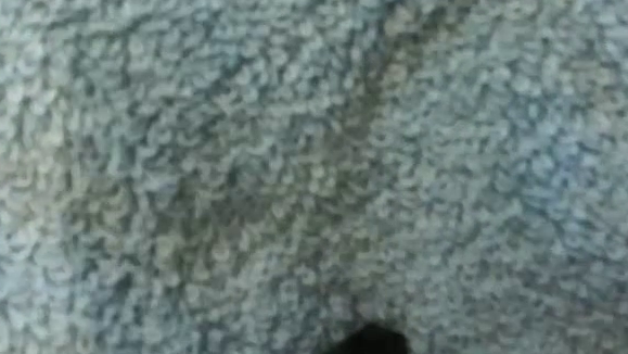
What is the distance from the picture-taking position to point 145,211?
13.4 centimetres

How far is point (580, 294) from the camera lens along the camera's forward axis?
137 mm

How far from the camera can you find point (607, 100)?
13.4 cm

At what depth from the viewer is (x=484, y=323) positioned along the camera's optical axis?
14.0 cm

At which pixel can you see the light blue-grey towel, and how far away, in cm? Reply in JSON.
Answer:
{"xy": [394, 64], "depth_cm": 13.6}

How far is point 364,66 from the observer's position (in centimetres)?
13.5

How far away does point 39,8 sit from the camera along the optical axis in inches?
5.13

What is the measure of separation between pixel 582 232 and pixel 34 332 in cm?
9.1

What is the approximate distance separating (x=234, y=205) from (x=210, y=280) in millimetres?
13

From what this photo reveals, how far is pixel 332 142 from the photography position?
137 millimetres

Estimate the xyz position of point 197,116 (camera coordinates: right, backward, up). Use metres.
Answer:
(-0.018, -0.133, 0.010)

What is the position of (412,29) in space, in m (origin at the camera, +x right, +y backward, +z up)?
(0.017, -0.134, 0.025)

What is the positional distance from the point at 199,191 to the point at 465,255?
47 millimetres

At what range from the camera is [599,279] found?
0.136 m

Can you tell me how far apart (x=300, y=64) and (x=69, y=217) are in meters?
0.044
